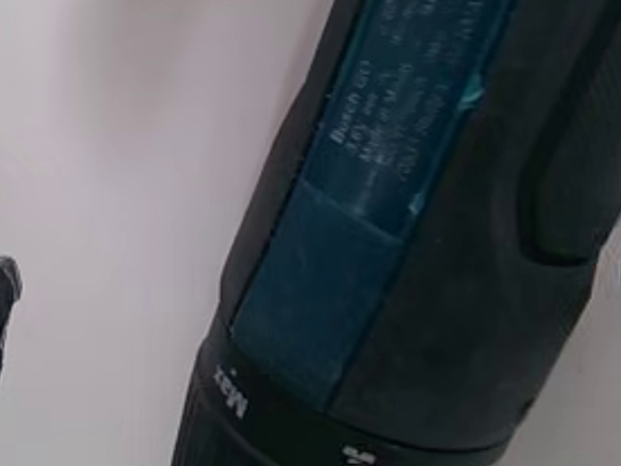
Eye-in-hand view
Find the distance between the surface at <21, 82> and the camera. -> It's 14.2 cm away.
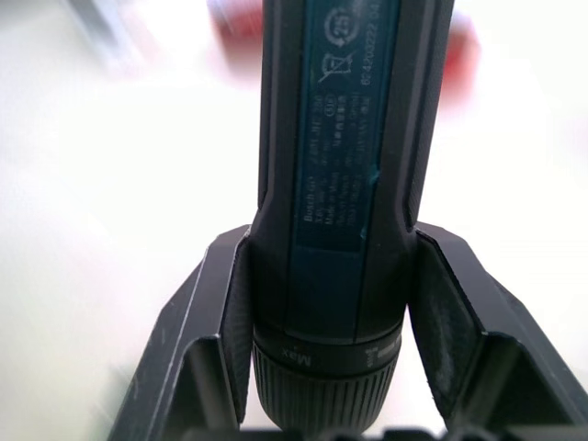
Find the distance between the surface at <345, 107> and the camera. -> It's 6.1 cm away.
